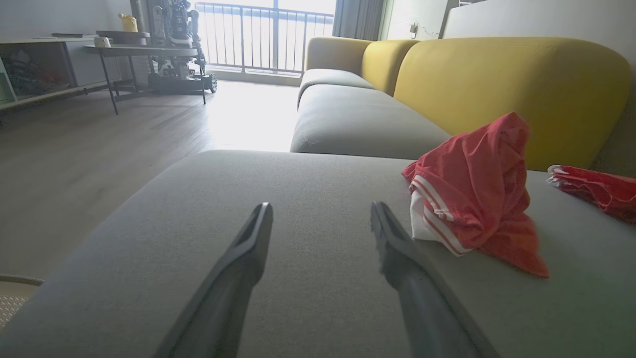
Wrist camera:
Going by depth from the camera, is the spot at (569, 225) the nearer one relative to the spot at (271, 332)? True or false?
false
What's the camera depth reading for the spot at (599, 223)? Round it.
Somewhere near 37 centimeters.
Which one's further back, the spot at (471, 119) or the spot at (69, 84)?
It's the spot at (69, 84).
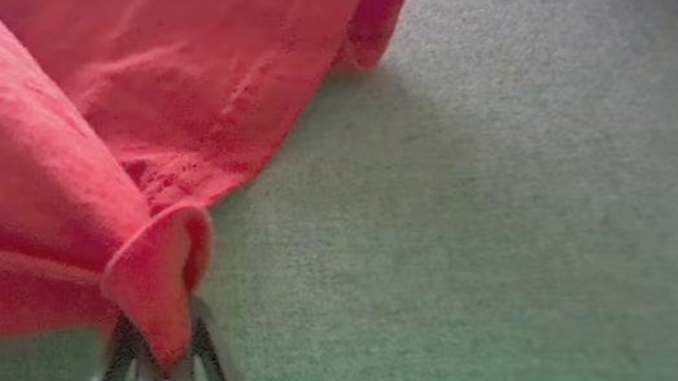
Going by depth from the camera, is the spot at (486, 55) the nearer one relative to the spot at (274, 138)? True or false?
false
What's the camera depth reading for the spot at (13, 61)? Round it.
Somewhere near 14 centimeters.
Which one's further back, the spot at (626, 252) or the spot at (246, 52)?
It's the spot at (246, 52).
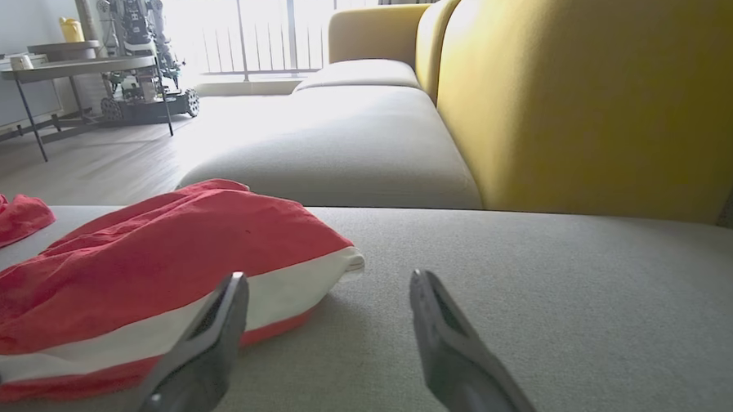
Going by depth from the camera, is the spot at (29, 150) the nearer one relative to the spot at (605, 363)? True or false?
false
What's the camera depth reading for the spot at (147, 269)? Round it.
Somewhere near 26 centimeters.
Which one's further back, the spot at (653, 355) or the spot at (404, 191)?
It's the spot at (404, 191).
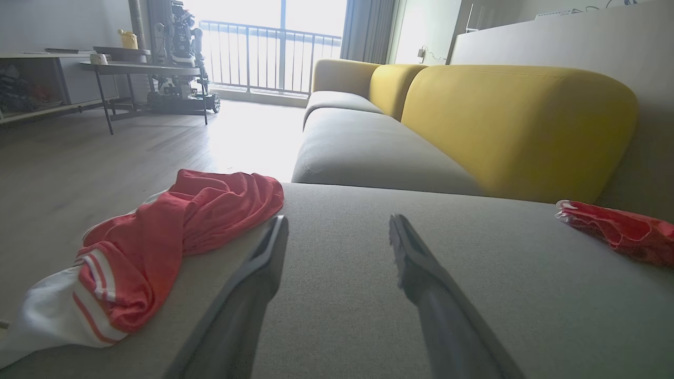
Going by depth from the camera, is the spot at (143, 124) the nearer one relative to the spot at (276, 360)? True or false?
false
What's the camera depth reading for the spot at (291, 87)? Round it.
Somewhere near 386 centimeters.
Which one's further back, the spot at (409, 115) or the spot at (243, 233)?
It's the spot at (409, 115).
